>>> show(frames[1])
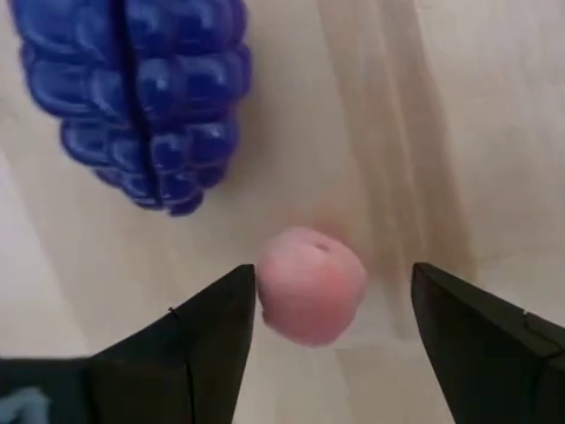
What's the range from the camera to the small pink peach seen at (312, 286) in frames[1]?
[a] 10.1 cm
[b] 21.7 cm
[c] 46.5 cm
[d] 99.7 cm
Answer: [a] 10.1 cm
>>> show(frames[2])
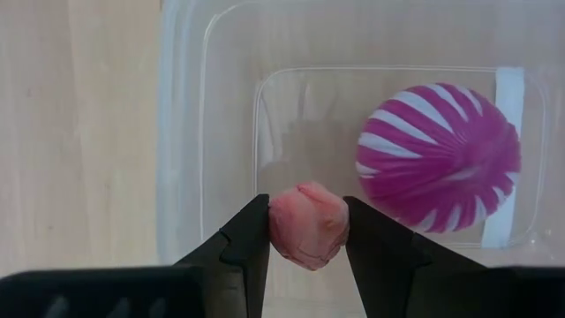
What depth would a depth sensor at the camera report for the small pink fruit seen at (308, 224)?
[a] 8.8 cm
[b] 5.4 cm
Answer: [a] 8.8 cm
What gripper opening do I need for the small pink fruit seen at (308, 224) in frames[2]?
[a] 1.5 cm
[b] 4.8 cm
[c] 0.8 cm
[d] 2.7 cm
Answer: [d] 2.7 cm
